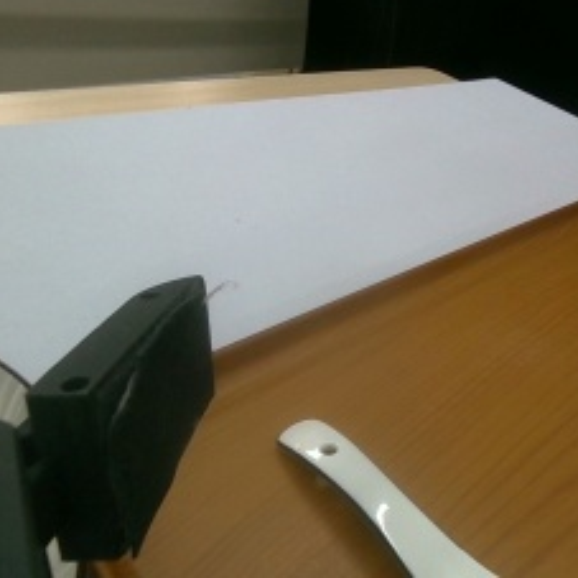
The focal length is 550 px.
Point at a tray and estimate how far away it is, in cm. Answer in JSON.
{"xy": [459, 365], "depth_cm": 23.6}
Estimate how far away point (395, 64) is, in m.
1.519
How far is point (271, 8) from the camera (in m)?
1.618
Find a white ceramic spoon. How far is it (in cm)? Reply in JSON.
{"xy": [350, 464], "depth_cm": 17.1}
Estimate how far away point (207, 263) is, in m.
0.261
